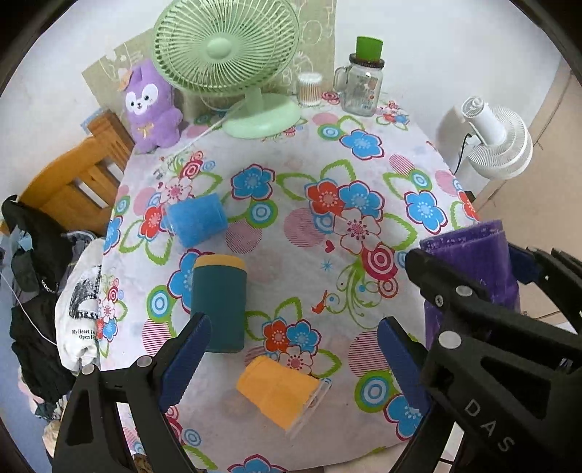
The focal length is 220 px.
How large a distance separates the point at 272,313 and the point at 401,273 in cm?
18.0

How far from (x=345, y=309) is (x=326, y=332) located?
3.7 cm

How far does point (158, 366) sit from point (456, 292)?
0.118m

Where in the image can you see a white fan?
(494, 142)

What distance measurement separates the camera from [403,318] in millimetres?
258

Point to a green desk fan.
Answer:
(233, 61)

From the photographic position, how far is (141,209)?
0.356 metres

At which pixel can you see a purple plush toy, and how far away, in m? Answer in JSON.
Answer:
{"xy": [150, 109], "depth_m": 0.327}

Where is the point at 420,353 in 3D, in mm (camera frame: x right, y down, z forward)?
(53, 42, 75)

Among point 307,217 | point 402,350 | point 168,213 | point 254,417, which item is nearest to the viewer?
point 402,350

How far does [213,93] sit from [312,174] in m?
0.224

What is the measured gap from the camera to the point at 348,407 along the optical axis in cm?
22.1

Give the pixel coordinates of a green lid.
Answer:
(369, 48)

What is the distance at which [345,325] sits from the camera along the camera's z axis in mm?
262

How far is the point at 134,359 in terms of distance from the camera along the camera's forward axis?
250mm

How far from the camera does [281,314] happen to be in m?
0.272

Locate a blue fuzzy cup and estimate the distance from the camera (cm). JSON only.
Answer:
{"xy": [198, 226], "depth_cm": 27.5}

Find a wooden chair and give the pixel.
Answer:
(72, 181)

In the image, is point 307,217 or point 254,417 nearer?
point 254,417

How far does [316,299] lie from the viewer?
27.7cm

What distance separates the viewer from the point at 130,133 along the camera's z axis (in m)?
0.425

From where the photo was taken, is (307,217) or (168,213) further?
(307,217)

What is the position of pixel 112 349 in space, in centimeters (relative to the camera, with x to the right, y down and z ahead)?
(-30.0, 16.0, 25.4)
